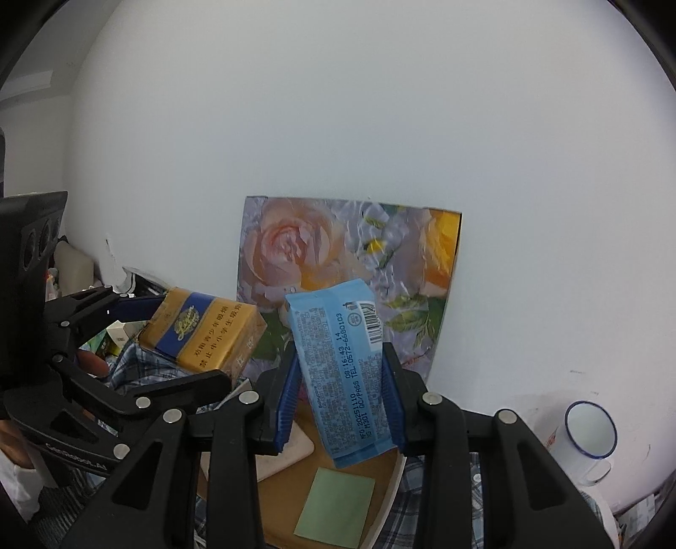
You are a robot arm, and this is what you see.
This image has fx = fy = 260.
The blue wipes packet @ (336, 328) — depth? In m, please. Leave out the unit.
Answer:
0.103
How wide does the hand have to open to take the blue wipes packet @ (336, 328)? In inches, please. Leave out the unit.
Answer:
1.2
